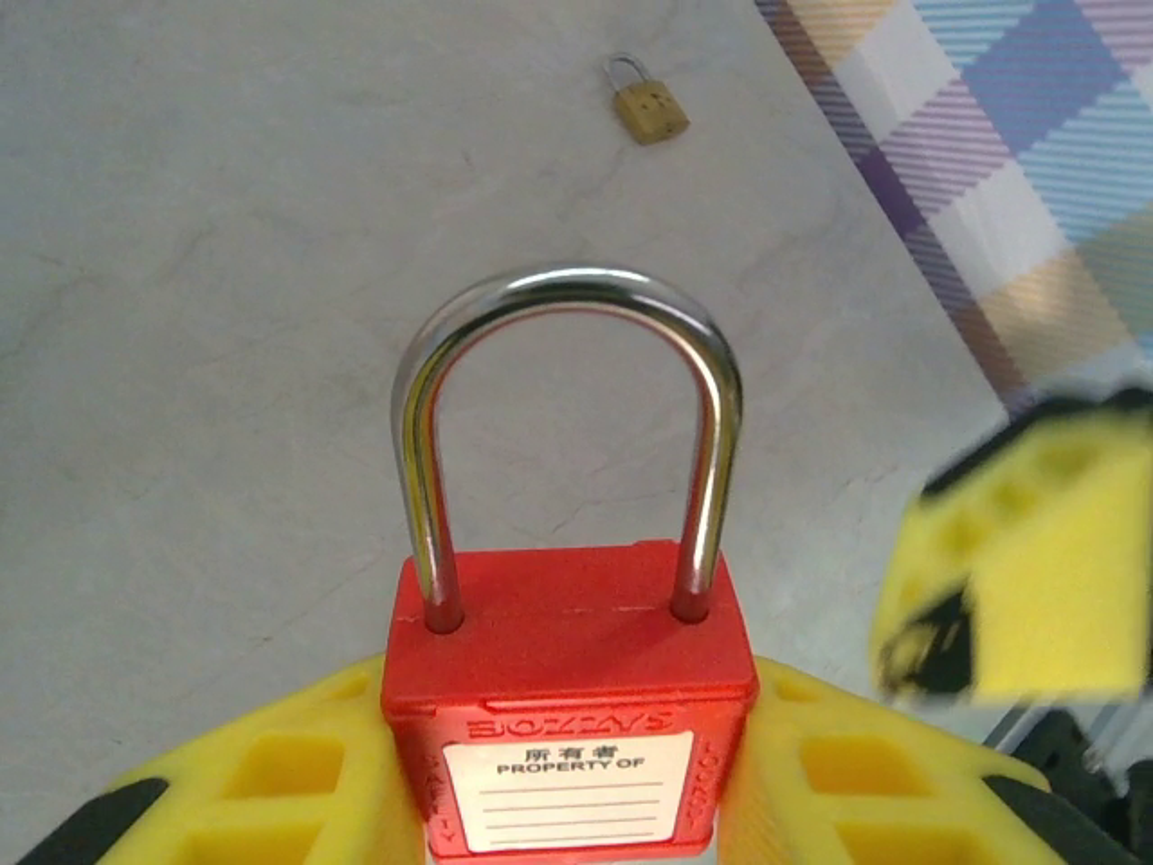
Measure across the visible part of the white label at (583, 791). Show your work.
Actual size ≈ 2.5 cm
Edge pixels: (459, 799), (682, 786)
Apparent size = √((682 − 459)² + (799 − 786)²) = 223 px
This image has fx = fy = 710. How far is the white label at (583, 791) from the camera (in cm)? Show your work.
Distance = focal length × actual size / apparent size = 710 × 2.5 / 223 = 8.0 cm
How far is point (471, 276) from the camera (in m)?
0.402
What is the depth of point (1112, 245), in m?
0.554
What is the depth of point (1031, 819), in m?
0.057
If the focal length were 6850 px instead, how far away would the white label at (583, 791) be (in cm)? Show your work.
Distance = focal length × actual size / apparent size = 6850 × 2.5 / 223 = 76.8 cm
